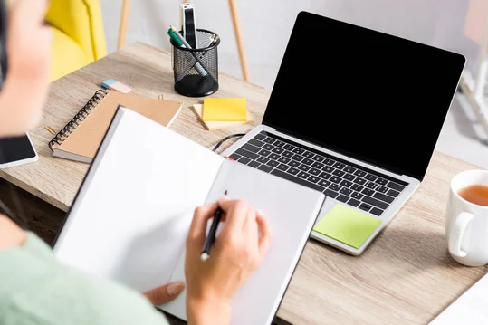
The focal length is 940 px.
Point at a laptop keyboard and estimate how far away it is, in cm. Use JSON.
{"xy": [320, 173], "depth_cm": 149.1}
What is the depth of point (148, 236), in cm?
123.4
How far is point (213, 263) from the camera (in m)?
1.180
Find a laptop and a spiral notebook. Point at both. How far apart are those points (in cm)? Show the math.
Laptop: pixel (352, 117), depth ≈ 151.0 cm
Spiral notebook: pixel (100, 119), depth ≈ 159.5 cm
Gap across the image ≈ 41.9 cm
Depth gap = 159.5 − 151.0 = 8.5 cm
Distance = √(gap across the image² + depth gap²) = √(41.9² + 8.5²) = 42.8 cm
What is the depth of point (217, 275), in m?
1.176
